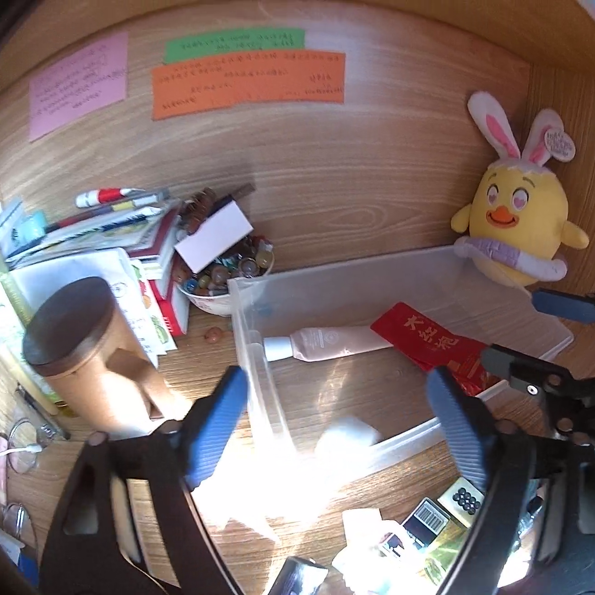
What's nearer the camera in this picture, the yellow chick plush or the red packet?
The red packet.
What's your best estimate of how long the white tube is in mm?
111 mm.
